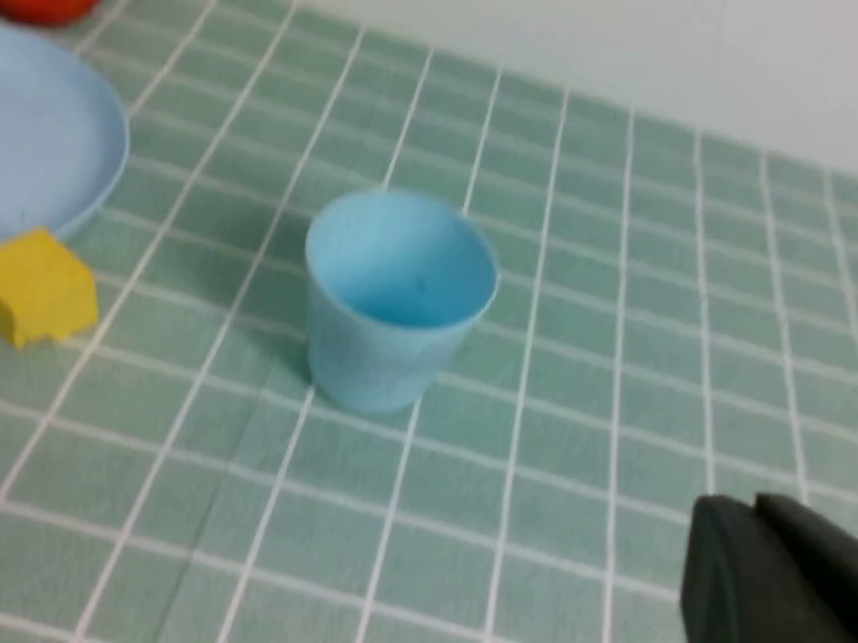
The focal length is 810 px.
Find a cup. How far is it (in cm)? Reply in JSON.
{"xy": [404, 273], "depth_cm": 38.4}
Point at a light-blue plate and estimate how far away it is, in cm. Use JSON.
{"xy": [63, 123], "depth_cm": 45.2}
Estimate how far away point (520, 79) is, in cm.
59.8
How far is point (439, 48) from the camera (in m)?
0.597
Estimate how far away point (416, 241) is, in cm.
37.0
